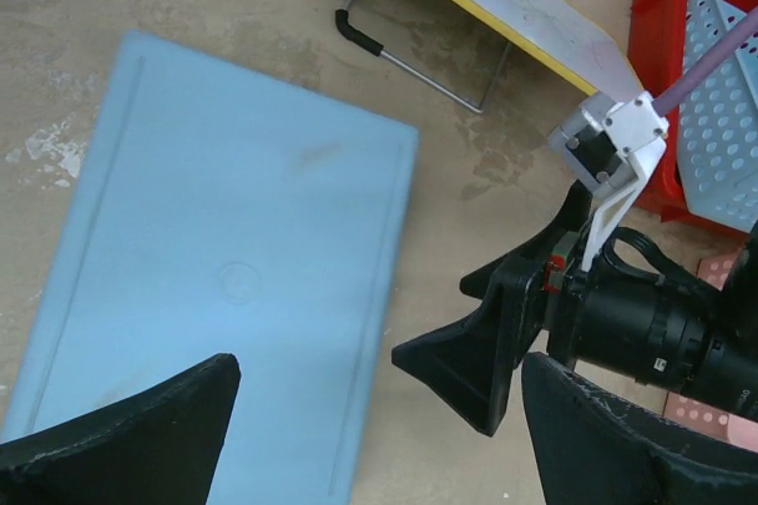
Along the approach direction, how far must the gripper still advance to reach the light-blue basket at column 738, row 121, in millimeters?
271mm
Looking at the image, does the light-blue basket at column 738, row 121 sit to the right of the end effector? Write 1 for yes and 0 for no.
1
